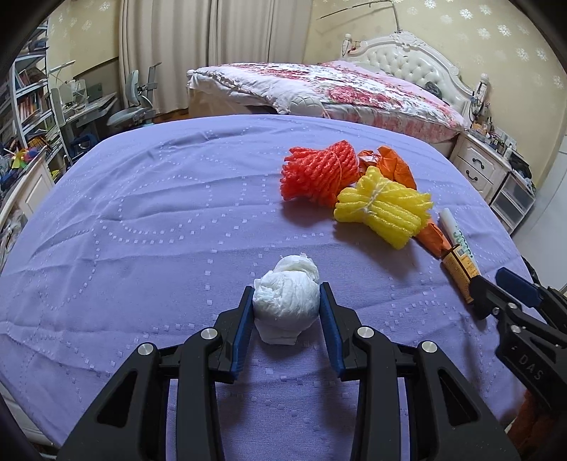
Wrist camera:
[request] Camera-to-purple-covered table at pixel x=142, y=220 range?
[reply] 16.7 cm
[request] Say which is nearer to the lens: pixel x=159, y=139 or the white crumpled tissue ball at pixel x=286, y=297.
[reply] The white crumpled tissue ball at pixel x=286, y=297
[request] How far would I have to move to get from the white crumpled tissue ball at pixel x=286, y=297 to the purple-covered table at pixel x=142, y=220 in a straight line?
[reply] 15.4 cm
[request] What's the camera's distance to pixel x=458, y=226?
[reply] 17.3 cm
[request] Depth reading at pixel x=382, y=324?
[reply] 12.6 cm
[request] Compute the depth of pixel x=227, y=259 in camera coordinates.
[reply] 14.9 cm
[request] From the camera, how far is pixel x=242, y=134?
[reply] 29.5 cm
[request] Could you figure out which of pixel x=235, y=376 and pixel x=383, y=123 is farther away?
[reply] Pixel x=383, y=123
